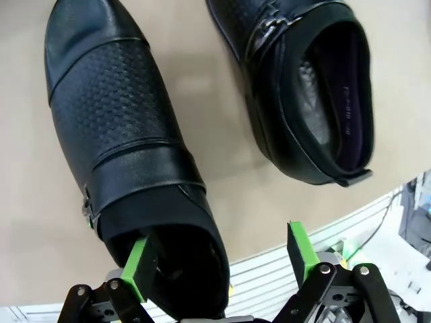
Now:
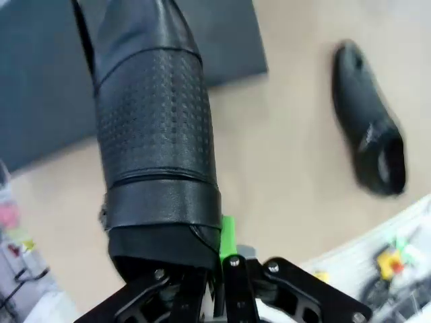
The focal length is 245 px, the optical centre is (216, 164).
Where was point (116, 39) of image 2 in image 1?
moved
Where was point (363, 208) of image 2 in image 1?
[277, 201]
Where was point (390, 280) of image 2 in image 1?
hidden
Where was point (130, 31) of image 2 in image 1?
moved
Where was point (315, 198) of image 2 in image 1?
hidden
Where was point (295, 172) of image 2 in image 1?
hidden
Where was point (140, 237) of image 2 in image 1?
on the gripper
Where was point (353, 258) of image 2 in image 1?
[276, 267]
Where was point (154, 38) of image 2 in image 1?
moved
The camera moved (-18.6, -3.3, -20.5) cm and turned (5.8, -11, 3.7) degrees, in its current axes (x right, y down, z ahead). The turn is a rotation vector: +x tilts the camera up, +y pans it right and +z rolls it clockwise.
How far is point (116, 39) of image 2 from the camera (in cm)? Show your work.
Match in image 1: it moved, so can't triangulate
Estimated depth ≈ 13.6 cm
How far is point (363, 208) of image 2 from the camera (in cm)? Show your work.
Match in image 1: (277, 201)
Lens distortion: too large to triangulate
Estimated depth ≈ 43.5 cm
